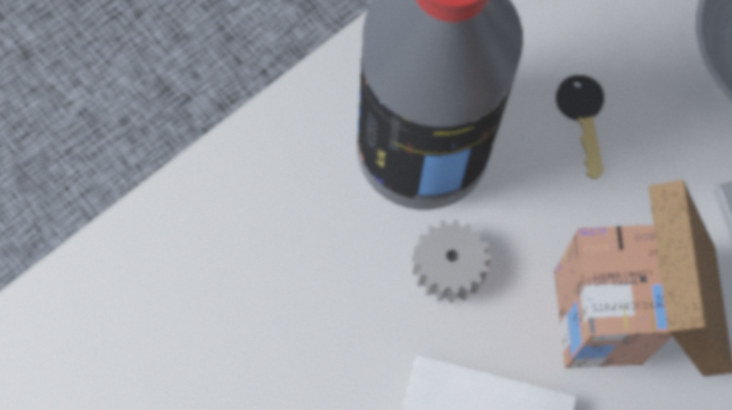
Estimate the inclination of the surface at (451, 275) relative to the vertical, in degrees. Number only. 90
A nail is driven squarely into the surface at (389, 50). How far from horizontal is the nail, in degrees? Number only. 30
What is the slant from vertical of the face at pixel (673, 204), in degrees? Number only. 67
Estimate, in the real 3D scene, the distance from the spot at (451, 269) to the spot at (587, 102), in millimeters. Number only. 119
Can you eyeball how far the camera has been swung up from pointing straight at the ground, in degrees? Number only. 20
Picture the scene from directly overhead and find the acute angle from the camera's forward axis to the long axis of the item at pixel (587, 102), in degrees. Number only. 20
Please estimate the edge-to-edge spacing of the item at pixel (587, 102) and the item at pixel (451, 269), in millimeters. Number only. 66
